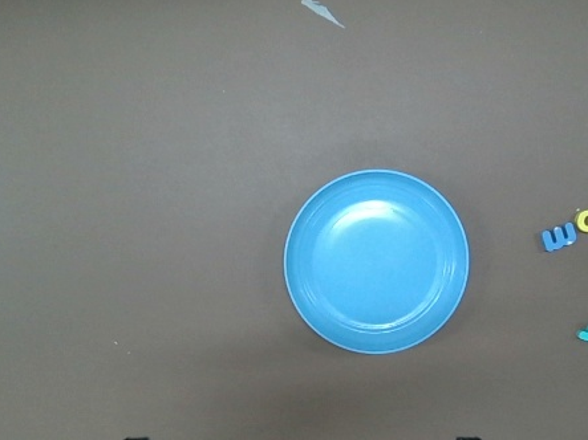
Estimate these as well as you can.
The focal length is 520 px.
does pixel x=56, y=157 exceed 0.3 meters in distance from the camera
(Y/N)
Y

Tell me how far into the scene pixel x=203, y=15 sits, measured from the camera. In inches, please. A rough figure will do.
Maybe 23 inches.

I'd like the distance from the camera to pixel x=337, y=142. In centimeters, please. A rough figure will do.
57 centimeters from the camera.

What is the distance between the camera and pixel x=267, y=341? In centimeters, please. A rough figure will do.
57 centimeters or so.

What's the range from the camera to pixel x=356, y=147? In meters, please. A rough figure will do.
About 0.57 meters.

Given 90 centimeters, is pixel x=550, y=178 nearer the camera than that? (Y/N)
Y

